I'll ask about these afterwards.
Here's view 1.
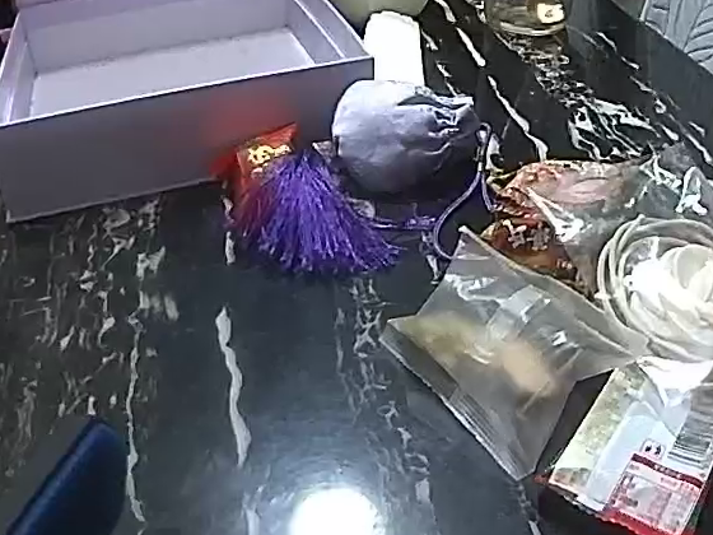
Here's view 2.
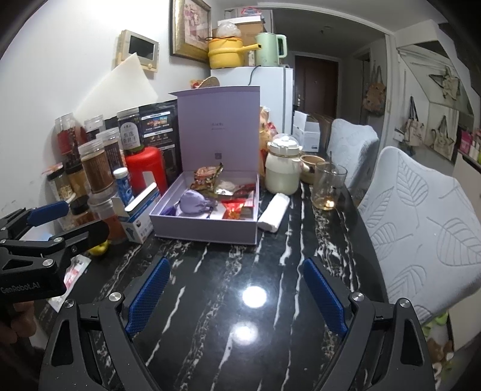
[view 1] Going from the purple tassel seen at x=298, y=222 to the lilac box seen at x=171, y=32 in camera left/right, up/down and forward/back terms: 15 cm to the left, 14 cm up and 22 cm forward.
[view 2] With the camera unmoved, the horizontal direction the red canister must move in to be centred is right.
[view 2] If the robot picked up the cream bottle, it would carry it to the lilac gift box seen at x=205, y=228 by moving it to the left in the frame.
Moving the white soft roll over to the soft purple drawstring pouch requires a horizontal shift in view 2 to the left.
